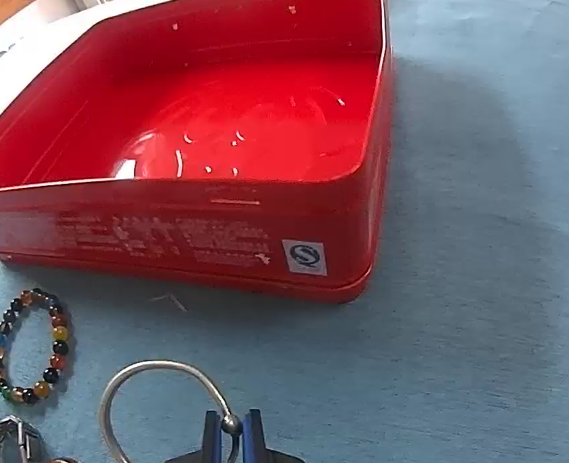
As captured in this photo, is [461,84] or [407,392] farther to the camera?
[461,84]

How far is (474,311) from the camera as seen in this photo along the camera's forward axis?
0.160 m

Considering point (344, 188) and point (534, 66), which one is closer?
point (344, 188)

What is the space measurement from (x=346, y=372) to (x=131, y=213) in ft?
0.344

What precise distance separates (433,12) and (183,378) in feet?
1.296

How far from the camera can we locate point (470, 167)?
0.212m

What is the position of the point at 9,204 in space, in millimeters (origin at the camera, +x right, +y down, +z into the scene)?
(-133, -20, 171)

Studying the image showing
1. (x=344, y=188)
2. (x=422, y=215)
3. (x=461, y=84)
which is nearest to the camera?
(x=344, y=188)

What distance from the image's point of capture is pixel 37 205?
167 mm

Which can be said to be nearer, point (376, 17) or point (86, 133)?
point (376, 17)

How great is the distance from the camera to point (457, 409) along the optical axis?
13.6 centimetres

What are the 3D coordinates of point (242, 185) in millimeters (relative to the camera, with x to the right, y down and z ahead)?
(-13, -15, 130)

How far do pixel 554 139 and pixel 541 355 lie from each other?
0.151 meters

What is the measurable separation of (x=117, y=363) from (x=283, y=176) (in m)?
0.131

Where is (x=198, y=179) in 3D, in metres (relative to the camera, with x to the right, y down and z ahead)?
(-0.028, -0.018, 0.133)

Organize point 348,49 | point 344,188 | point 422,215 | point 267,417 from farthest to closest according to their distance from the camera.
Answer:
point 348,49 > point 422,215 > point 267,417 > point 344,188

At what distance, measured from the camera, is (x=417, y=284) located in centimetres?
17.3

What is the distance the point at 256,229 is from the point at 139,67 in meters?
0.287

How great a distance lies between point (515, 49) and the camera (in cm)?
29.6

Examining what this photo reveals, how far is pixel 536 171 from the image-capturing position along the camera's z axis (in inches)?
8.05

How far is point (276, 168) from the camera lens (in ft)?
0.769

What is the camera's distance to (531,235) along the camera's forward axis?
0.588 ft
